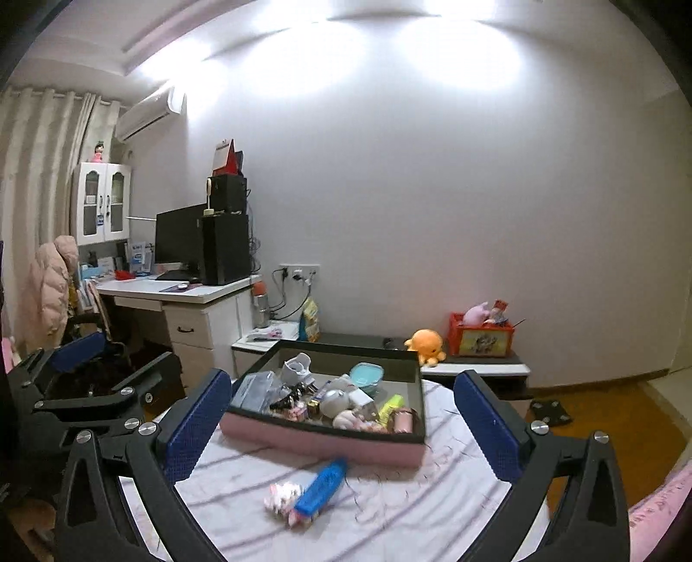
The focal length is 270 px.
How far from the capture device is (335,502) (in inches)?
8.88

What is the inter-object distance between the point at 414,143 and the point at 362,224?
0.529m

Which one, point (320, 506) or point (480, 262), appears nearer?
point (320, 506)

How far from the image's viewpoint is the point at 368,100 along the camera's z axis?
46.36 inches

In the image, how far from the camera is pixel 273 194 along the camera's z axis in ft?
4.656

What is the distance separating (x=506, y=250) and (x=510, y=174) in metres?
0.429

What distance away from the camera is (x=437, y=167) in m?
1.201

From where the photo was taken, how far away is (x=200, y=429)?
0.252 feet

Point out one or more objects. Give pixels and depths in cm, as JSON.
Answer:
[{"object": "blue rectangular case", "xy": [322, 486], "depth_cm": 22.6}, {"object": "red toy crate", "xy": [480, 335], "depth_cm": 114.1}, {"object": "orange plush", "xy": [426, 344], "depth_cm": 113.0}, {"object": "low dark cabinet", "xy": [359, 340], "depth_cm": 142.1}, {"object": "striped cloth", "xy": [411, 510], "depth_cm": 20.6}]

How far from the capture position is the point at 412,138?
3.898ft

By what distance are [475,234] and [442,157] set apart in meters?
0.438

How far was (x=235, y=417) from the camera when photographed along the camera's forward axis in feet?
1.020

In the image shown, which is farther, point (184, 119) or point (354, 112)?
point (184, 119)

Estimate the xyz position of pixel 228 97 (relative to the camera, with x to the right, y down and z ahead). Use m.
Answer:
(-0.768, -1.357, 1.326)

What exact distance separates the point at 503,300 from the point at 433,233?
543 millimetres

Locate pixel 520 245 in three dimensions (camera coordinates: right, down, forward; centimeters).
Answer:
(97.1, -27.7, 118.9)

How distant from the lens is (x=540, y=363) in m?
1.286

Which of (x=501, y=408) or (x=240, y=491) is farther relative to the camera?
(x=240, y=491)
